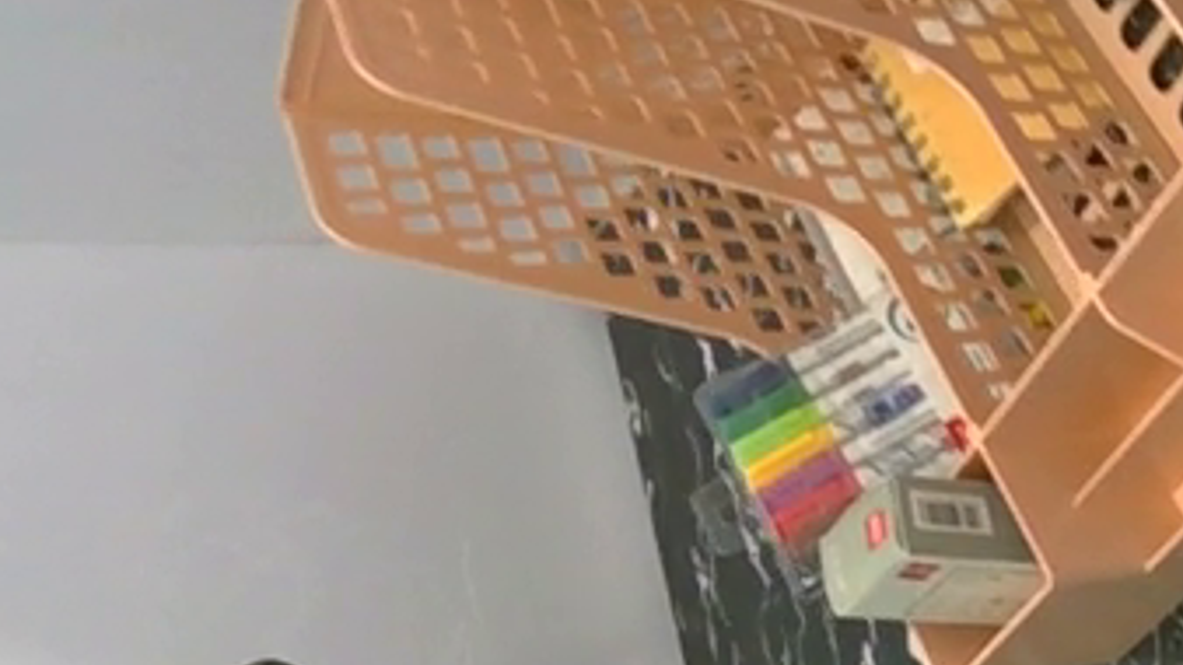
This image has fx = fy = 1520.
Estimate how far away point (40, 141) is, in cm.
81.5
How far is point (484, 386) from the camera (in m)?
1.02
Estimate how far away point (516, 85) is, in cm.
57.0
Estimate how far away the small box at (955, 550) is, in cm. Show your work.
Physical size ≈ 7.7 cm
Endpoints: (820, 544), (1030, 554)
Size in pixels = √((1030 − 820)² + (554 − 544)²) = 210 px
Depth = focal length × physical size ÷ size in pixels = 1520 × 7.7 ÷ 210 = 55.7 cm
